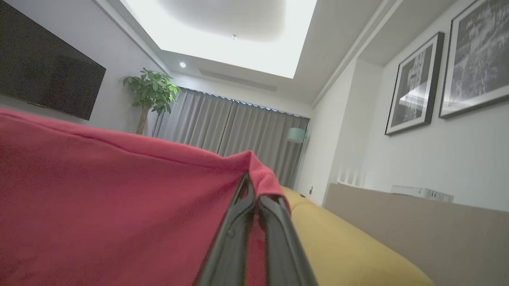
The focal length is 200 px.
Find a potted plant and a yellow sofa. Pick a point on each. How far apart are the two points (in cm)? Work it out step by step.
Potted plant: pixel (151, 91), depth ≈ 304.2 cm
Yellow sofa: pixel (349, 246), depth ≈ 64.4 cm
Offset in the image plane ≈ 235.7 cm
Depth offset = 304.2 - 64.4 = 239.8 cm
Distance = √(offset in the image plane² + depth offset²) = √(235.7² + 239.8²) = 336.2 cm
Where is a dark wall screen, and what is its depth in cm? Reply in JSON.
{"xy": [44, 79], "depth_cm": 183.8}
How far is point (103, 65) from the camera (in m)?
2.489
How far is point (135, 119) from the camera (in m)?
3.314
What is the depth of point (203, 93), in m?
3.941
